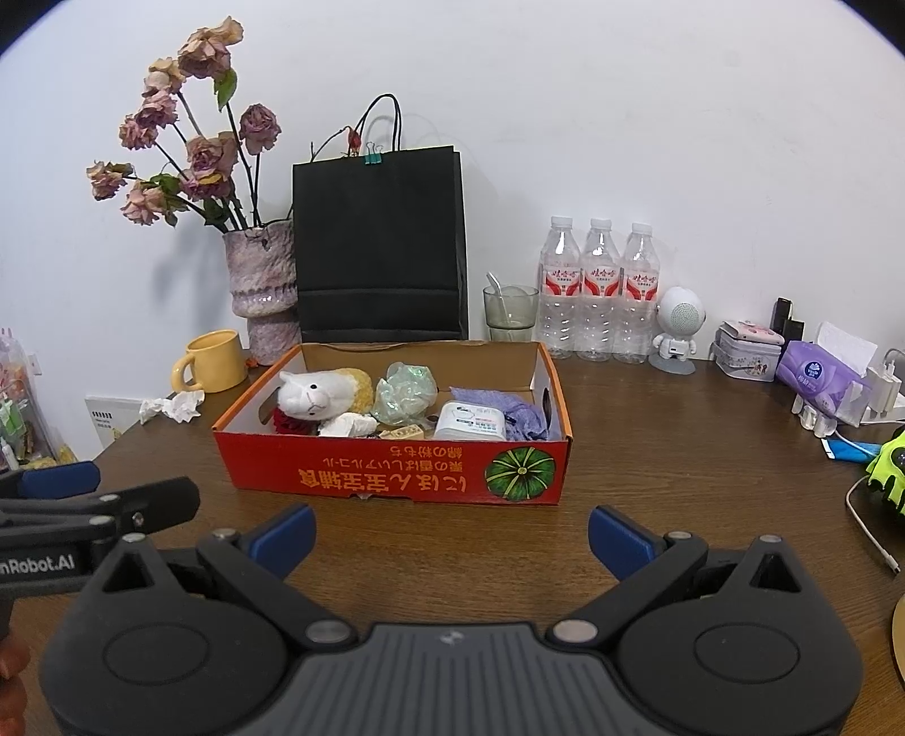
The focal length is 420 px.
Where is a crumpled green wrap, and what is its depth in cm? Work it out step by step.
Pixel: (404, 390)
Opposite edges: (399, 425), (412, 365)
Apparent span = sqrt((412 - 399)^2 + (425 - 365)^2) = 61 px
True span: about 6.9 cm
Depth = focal length * true span / apparent span = 420 * 6.9 / 61 = 47.5 cm
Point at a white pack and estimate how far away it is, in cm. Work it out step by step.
Pixel: (472, 422)
Opposite edges: (437, 420), (504, 422)
Apparent span = sqrt((504 - 437)^2 + (422 - 420)^2) = 67 px
True span: about 6.1 cm
Depth = focal length * true span / apparent span = 420 * 6.1 / 67 = 38.2 cm
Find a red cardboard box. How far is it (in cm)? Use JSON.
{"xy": [396, 470], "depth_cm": 35.3}
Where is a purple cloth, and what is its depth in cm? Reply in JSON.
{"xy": [523, 416], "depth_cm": 45.7}
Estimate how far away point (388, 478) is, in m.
0.358
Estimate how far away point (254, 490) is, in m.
0.388
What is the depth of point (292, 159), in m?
0.604
